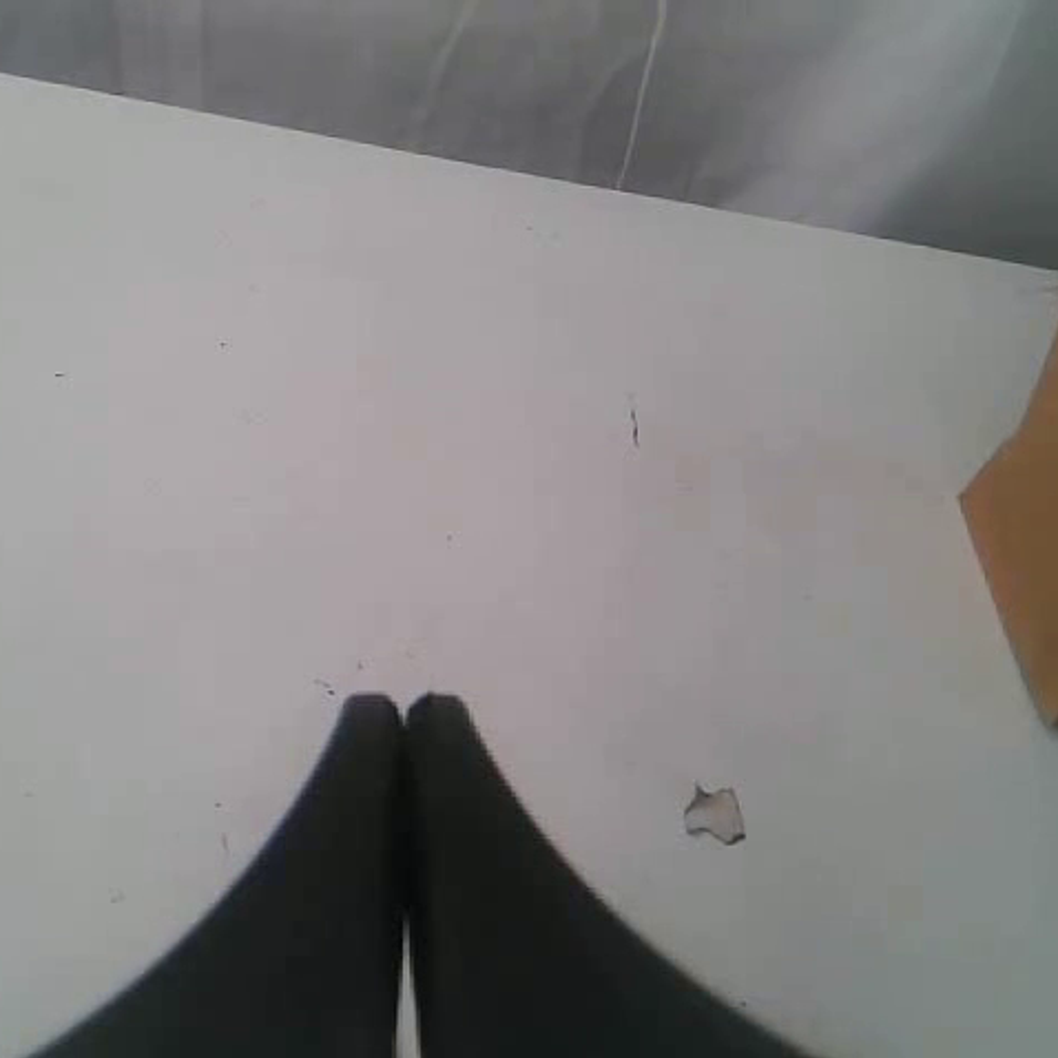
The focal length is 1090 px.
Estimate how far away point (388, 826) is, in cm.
8.9
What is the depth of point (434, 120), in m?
0.817
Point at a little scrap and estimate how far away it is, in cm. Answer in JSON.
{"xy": [713, 813], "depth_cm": 36.4}
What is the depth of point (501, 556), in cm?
44.4
